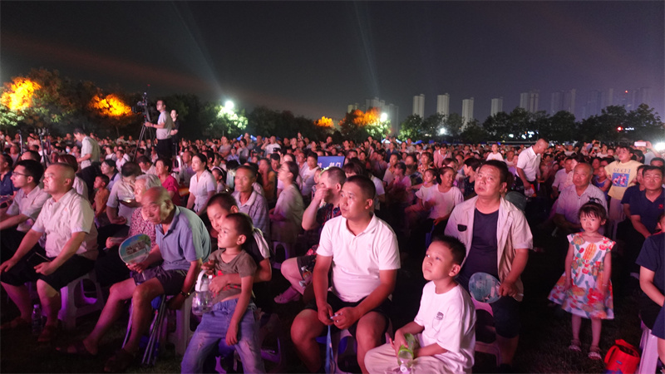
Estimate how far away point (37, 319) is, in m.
3.41
